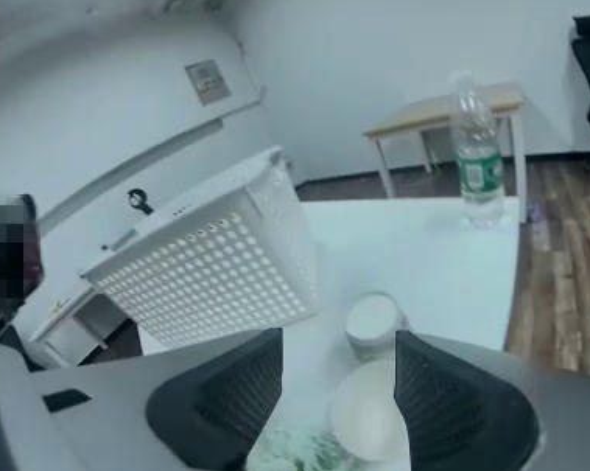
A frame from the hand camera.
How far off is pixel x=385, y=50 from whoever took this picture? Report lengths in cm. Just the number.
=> 173
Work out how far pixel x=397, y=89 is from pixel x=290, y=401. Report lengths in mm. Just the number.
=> 2517
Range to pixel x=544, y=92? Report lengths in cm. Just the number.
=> 102
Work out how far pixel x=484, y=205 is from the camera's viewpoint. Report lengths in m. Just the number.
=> 0.27
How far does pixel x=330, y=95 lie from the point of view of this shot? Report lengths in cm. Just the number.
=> 242
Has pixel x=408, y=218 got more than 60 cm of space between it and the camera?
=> no
